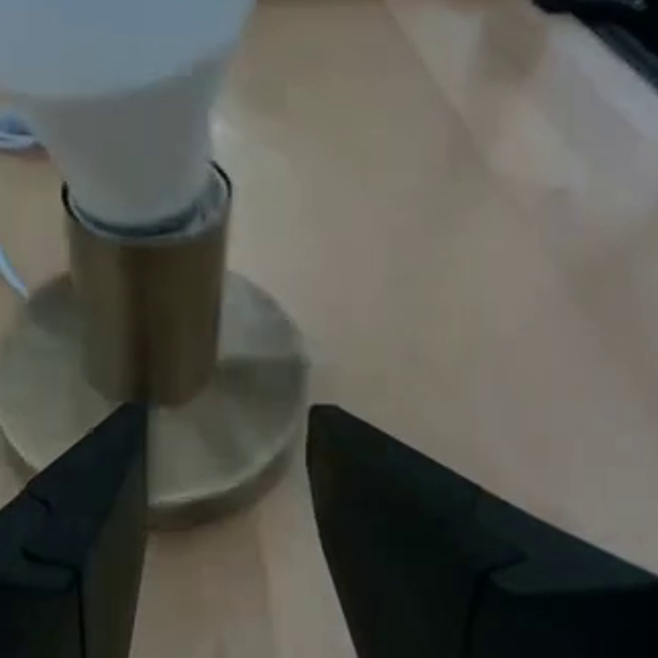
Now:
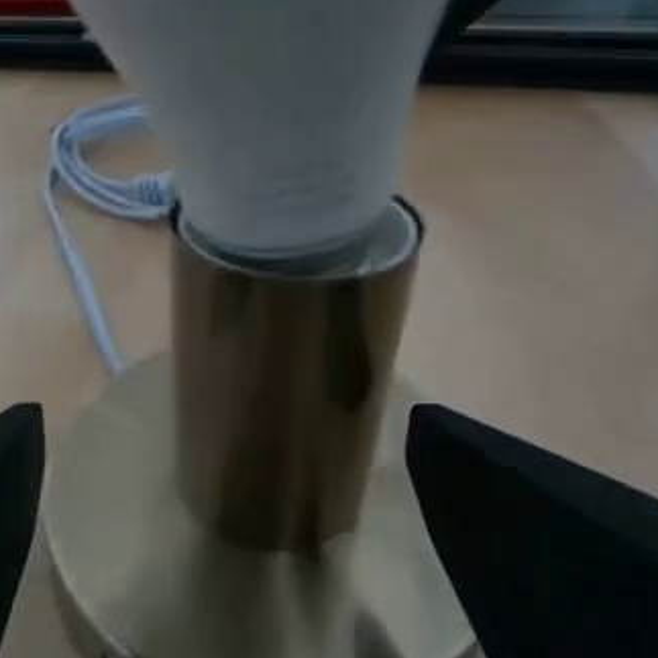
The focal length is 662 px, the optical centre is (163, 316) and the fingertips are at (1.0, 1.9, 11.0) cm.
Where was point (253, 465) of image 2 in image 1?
[145, 359]
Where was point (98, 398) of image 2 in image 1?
[19, 320]
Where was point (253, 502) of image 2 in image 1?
[146, 381]
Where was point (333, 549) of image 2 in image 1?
[198, 400]
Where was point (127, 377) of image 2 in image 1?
[37, 301]
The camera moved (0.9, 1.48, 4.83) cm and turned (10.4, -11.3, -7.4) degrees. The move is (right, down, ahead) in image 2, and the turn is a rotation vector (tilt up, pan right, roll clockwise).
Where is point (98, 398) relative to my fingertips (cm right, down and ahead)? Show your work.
Match in image 1: (19, 320)
Lens distortion: small
With the camera's turn undone = (19, 320) rotated by (-10.4, 11.3, 7.4) degrees = (143, 430)
Shift in x = 143 − 98 = 45 px
Pixels from centre = 143 − 163 = -20 px
Depth = (focal length × move right − pixels from centre × move ahead) ÷ shift = (662 × 0.9 − (-20) × 4.83) ÷ 45 = (595.8 − (-96.6)) ÷ 45 = 692.4 ÷ 45 = 15.4 cm
Right of the camera = (x − centre x) × depth ÷ focal length = (98 − 163) × 15.4 ÷ 662 = -1.5 cm
Down from the camera = (y − centre y) × depth ÷ focal length = (398 − 316) × 15.4 ÷ 662 = 1.9 cm
Offset = (right, down, depth) − fingertips = (-1.5, 1.9, 15.4) − (1.0, 1.9, 11.0) = (-2.5, 0.0, 4.4) cm
If I closed now, would that point be between the fingertips? no
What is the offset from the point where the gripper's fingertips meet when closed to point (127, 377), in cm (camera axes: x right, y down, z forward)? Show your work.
Match in image 1: (37, 301)
Lens distortion: small
With the camera's turn undone = (37, 301) rotated by (-10.4, 11.3, 7.4) degrees = (164, 414)
Shift in x = 164 − 127 = 37 px
Pixels from centre = 164 − 163 = 1 px
Depth = (focal length × move right − pixels from centre × move ahead) ÷ shift = (662 × 0.9 − 1 × 4.83) ÷ 37 = (595.8 − 4.83) ÷ 37 = 590.97 ÷ 37 = 16.0 cm
Right of the camera = (x − centre x) × depth ÷ focal length = (127 − 163) × 16.0 ÷ 662 = -0.9 cm
Down from the camera = (y − centre y) × depth ÷ focal length = (377 − 316) × 16.0 ÷ 662 = 1.5 cm
Offset = (right, down, depth) − fingertips = (-0.9, 1.5, 16.0) − (1.0, 1.9, 11.0) = (-1.9, -0.4, 5.0) cm
If I closed now, would that point be between the fingertips? no
